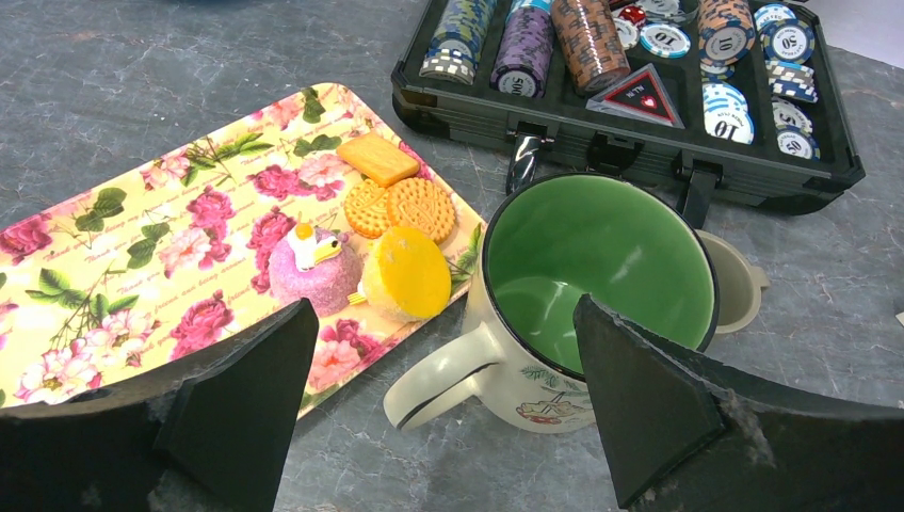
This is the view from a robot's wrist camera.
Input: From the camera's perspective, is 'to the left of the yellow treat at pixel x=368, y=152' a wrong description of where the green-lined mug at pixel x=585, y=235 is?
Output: Yes
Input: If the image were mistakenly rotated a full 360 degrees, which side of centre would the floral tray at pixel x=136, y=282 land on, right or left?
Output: Left
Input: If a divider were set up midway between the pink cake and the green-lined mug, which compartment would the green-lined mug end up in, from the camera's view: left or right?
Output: Right
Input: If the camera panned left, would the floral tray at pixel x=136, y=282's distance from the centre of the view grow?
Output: No
